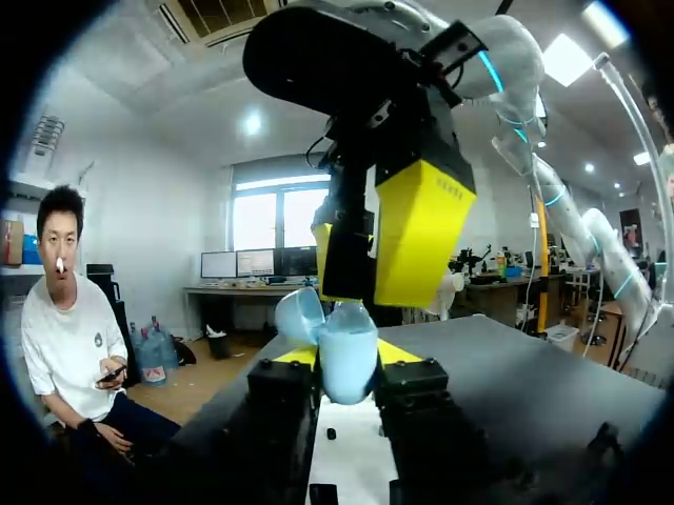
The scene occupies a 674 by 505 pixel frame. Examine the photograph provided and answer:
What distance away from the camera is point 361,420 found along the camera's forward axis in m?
0.226

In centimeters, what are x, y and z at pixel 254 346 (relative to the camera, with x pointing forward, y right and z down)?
(224.3, -106.2, 102.5)

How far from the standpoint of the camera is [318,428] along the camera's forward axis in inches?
8.28

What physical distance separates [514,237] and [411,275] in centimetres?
359.9

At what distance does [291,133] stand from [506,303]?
9.690 feet

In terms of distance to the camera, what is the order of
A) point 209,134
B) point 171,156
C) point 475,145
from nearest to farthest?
1. point 171,156
2. point 209,134
3. point 475,145

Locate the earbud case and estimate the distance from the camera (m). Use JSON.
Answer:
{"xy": [344, 347], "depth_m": 0.075}

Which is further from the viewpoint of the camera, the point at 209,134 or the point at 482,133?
the point at 482,133

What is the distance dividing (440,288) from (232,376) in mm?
1765

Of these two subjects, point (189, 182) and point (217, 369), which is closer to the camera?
point (217, 369)

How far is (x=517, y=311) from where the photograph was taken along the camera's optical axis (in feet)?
4.085

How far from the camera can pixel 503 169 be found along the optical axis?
8.844 feet

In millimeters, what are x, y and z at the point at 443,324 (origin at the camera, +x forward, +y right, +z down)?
(624, 303, 210)

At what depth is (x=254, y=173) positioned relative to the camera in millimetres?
3017

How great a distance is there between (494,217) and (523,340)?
9.867 ft

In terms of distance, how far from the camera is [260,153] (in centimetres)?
280.0

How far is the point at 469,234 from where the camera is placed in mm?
2716

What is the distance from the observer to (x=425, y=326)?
2.076 feet
